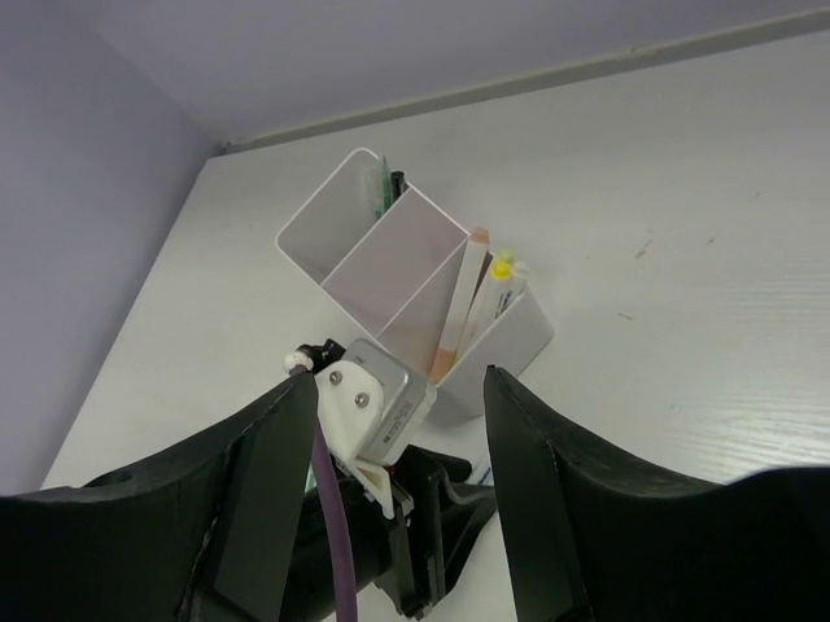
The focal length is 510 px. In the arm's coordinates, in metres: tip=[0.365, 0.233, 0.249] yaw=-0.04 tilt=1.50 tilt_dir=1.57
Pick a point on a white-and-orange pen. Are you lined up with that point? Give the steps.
White-and-orange pen: pixel (458, 306)
Going straight down, the gripper lands at: (589, 528)
Offset right in the image ≈ -0.041 m
Offset up in the image ≈ 0.131 m
Image right, in the arm's axes = (cos(yaw), sin(yaw)) = (cos(-0.04), sin(-0.04)) = (0.999, -0.040)
Image up, in the arm's axes = (-sin(yaw), cos(yaw)) = (0.040, 0.999)
Move = offset right * image right + offset up * image up = -0.041 * (0.999, -0.040) + 0.131 * (0.040, 0.999) = (-0.036, 0.133) m
Goal = tip + move = (0.365, 0.233) + (-0.036, 0.133) = (0.329, 0.366) m
Distance to move = sqrt((-0.036)^2 + 0.133^2) = 0.138 m
Lined up (within 0.02 m)? 0.138 >= 0.02, so no
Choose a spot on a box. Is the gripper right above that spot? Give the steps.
Box: pixel (389, 259)
Going straight down, the gripper lands at: (589, 528)
Offset right in the image ≈ -0.084 m
Offset up in the image ≈ 0.178 m
Image right, in the arm's axes = (cos(yaw), sin(yaw)) = (cos(-0.04), sin(-0.04)) = (0.999, -0.040)
Image up, in the arm's axes = (-sin(yaw), cos(yaw)) = (0.040, 0.999)
Move = offset right * image right + offset up * image up = -0.084 * (0.999, -0.040) + 0.178 * (0.040, 0.999) = (-0.077, 0.181) m
Goal = tip + move = (0.365, 0.233) + (-0.077, 0.181) = (0.288, 0.414) m
Distance to move = sqrt((-0.077)^2 + 0.181^2) = 0.197 m
Lined up (within 0.02 m)? 0.197 >= 0.02, so no
